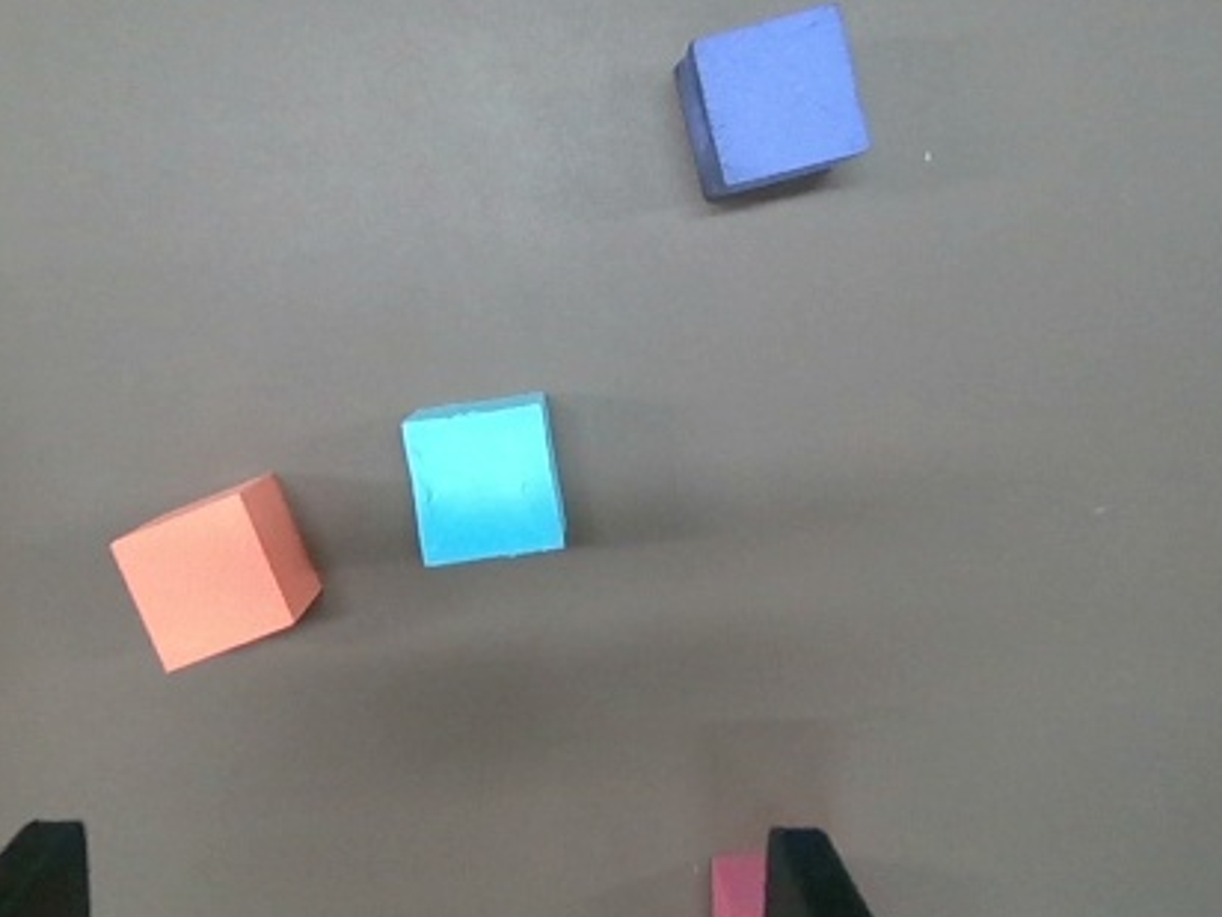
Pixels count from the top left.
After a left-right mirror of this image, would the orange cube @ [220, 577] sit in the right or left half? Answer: Right
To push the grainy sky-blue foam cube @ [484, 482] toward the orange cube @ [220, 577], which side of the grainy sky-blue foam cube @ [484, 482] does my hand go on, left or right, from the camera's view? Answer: Right
